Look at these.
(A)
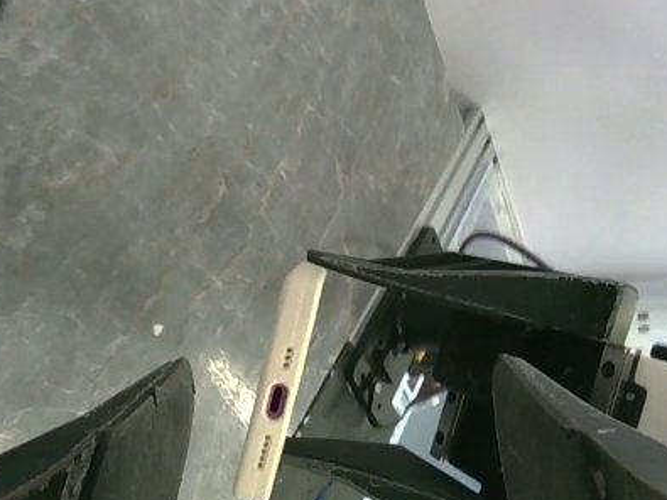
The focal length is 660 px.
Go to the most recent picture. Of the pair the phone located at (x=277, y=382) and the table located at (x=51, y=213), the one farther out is the table.
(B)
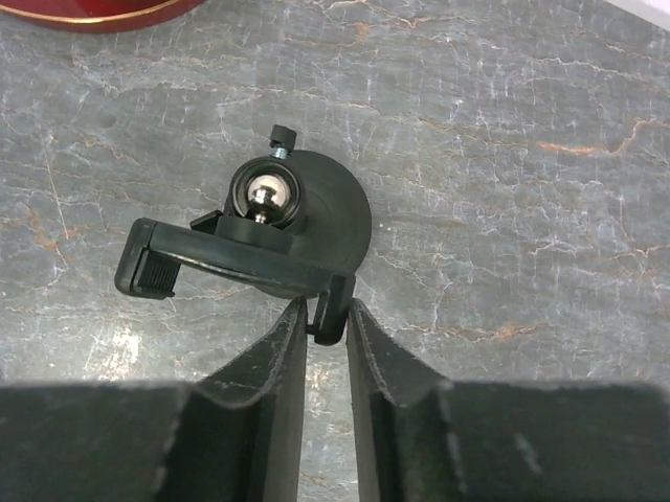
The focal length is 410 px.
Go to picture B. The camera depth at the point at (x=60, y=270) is thirty centimetres.
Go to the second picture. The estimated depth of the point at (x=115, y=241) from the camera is thirty-one centimetres.
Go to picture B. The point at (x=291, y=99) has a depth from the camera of thirty-four centimetres.
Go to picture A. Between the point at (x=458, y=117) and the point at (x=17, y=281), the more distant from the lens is the point at (x=458, y=117).
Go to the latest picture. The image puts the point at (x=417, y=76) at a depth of thirty-five centimetres.
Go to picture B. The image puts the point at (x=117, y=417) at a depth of three centimetres.
